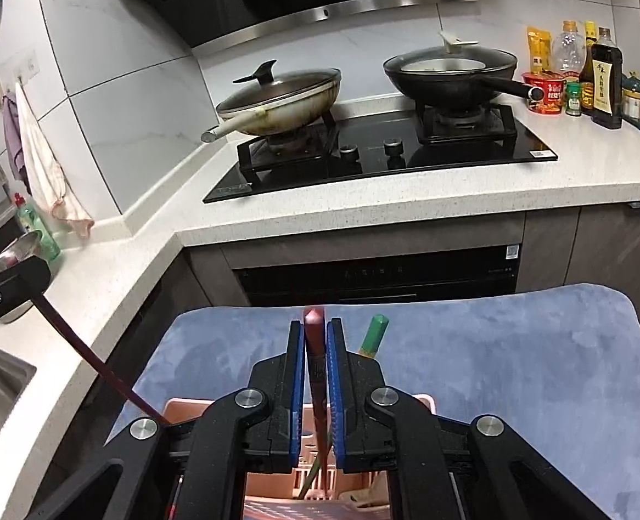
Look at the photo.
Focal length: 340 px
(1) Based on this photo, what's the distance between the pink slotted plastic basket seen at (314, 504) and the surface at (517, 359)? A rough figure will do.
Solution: Around 28cm, point to point.
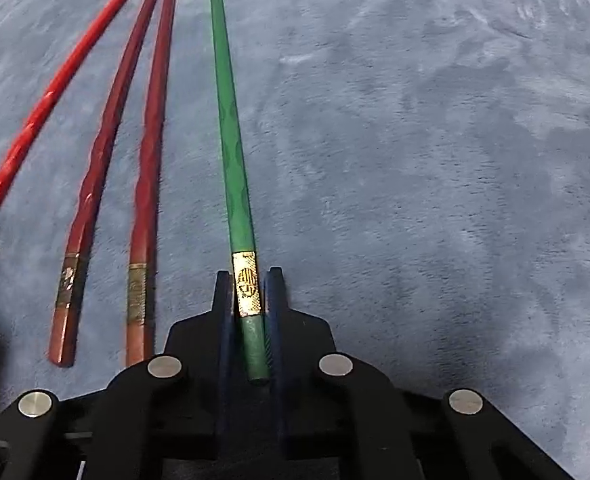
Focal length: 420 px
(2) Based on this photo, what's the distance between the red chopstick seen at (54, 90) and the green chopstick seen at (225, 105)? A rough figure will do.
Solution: Around 9cm, point to point.
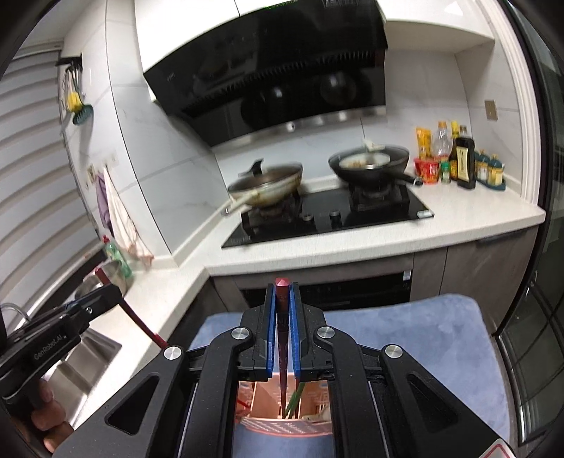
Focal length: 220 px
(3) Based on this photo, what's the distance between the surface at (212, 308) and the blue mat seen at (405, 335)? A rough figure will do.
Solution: Around 63cm, point to point.
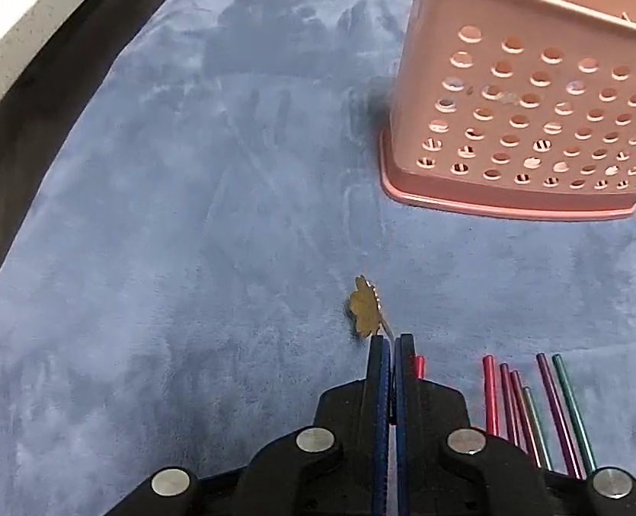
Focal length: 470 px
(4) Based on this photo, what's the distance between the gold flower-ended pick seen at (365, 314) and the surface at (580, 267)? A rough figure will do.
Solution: Around 14cm, point to point.
